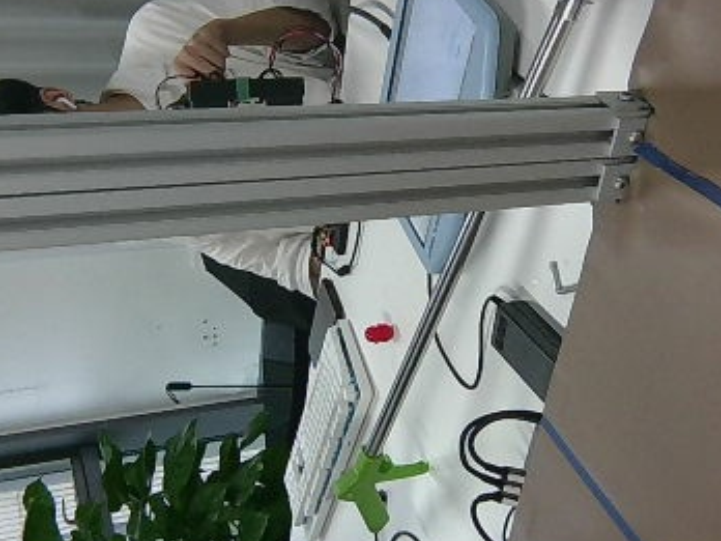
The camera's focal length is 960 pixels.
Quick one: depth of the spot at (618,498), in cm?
65.8 centimeters
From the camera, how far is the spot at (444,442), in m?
1.084 meters
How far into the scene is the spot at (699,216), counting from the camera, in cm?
55.3 centimeters
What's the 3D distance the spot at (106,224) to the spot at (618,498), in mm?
392 millimeters
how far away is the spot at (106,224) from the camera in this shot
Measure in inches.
19.2 inches
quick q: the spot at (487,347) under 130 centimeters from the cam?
yes
